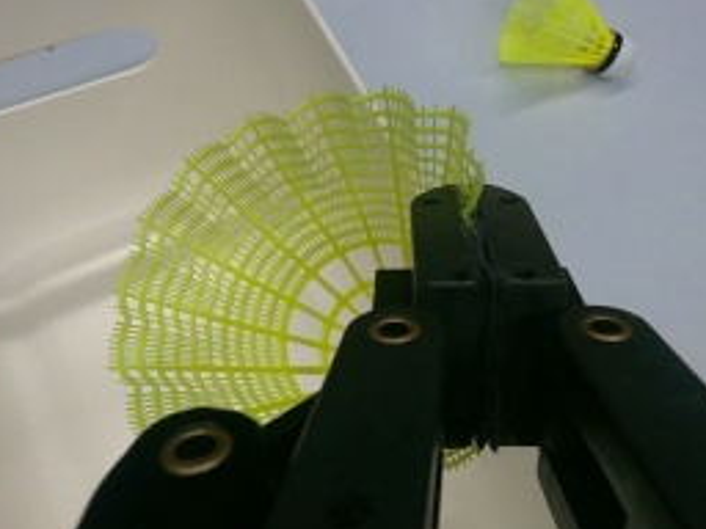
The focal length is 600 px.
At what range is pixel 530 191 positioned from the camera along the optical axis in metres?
0.340

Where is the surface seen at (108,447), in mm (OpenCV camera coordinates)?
(-109, 83, 286)

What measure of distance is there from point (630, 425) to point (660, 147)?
35.1 centimetres

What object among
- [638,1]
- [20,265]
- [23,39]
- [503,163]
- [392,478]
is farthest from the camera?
[638,1]

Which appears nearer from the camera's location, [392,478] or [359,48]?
[392,478]

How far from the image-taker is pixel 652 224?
33.6 centimetres

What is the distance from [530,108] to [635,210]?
8.9 centimetres

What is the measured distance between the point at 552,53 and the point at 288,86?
0.592 feet

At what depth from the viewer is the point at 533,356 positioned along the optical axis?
3.33 inches

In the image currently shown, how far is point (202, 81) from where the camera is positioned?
266 mm

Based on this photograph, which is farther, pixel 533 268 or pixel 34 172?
pixel 34 172

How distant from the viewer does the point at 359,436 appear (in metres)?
0.061

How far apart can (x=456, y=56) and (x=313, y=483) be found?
0.354m

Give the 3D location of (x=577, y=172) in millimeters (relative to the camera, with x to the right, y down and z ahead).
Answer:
(135, -55, 346)

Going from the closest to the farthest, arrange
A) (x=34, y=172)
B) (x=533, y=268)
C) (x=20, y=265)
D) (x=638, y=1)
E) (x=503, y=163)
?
(x=533, y=268) < (x=34, y=172) < (x=20, y=265) < (x=503, y=163) < (x=638, y=1)

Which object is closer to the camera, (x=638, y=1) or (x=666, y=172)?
(x=666, y=172)

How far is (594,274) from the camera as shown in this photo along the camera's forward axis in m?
0.324

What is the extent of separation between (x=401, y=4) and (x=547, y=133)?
126 millimetres

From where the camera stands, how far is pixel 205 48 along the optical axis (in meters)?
0.251

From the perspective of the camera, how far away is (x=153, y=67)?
25.5 centimetres

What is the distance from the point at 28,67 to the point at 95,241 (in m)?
0.118

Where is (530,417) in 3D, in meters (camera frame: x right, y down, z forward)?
(0.026, 0.023, 0.086)

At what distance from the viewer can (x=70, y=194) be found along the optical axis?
0.972 ft
